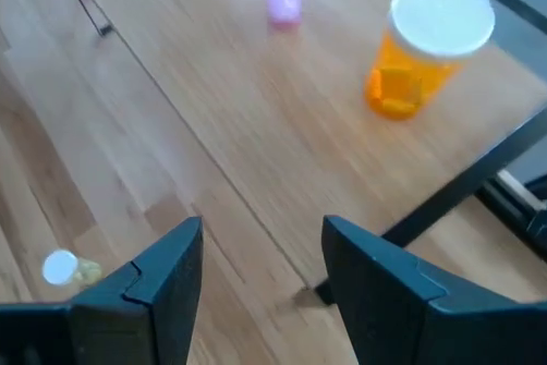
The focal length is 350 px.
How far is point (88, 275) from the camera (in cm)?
33.2
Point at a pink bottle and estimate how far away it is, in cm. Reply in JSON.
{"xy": [287, 3], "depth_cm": 23.2}
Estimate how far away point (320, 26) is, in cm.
24.7
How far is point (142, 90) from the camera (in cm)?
41.6
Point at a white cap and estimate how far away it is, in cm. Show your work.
Pixel: (441, 12)
Opposite edges: (389, 17), (494, 17)
Apparent span = 494 − 389 = 105 px
Real span ≈ 4.6 cm
Distance from the camera = focal length × real span ÷ apparent span = 350 × 4.6 ÷ 105 = 15.3 cm
